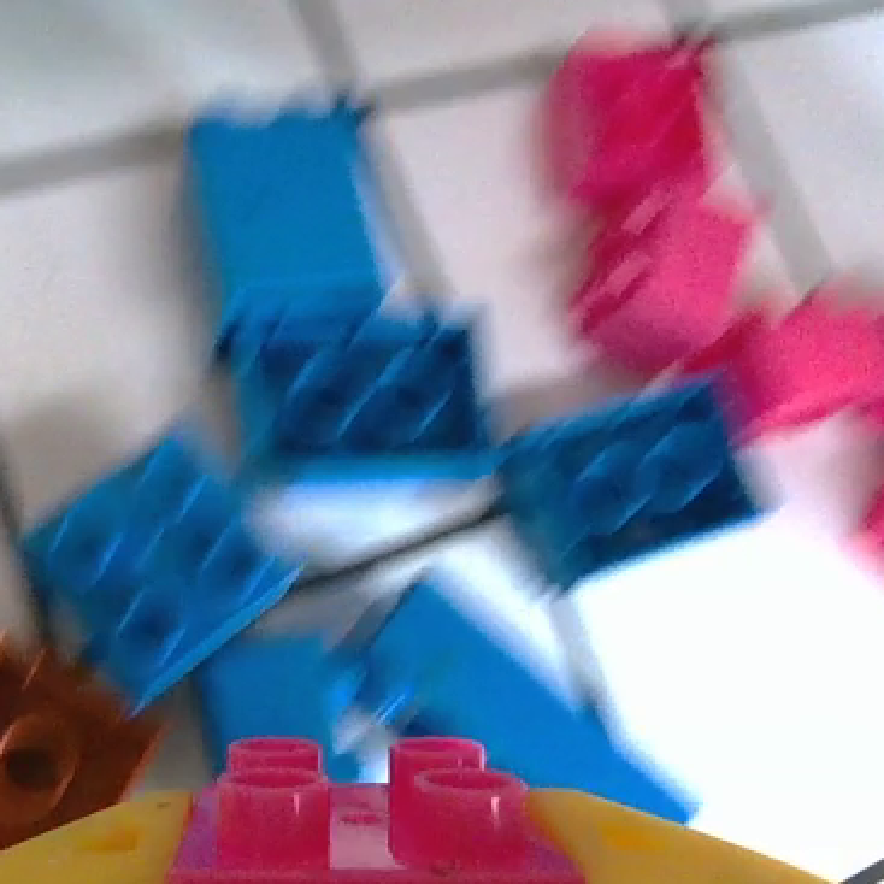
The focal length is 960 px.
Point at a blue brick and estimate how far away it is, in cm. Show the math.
Pixel: (285, 685)
Edge pixels: (201, 709), (348, 709)
Size in the image = 348 − 201 = 147 px
Real size ≈ 2.4 cm
Depth = focal length × real size ÷ size in the image = 960 × 2.4 ÷ 147 = 15.7 cm
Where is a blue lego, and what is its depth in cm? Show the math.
Pixel: (152, 560)
Edge pixels: (94, 487), (219, 646)
Size in the image = √((219 − 94)² + (646 − 487)²) = 202 px
Real size ≈ 3.1 cm
Depth = focal length × real size ÷ size in the image = 960 × 3.1 ÷ 202 = 14.7 cm
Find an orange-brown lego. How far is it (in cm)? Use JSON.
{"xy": [34, 747], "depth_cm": 15.3}
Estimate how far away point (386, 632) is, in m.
0.16
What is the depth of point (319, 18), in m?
0.22
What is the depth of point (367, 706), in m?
0.16
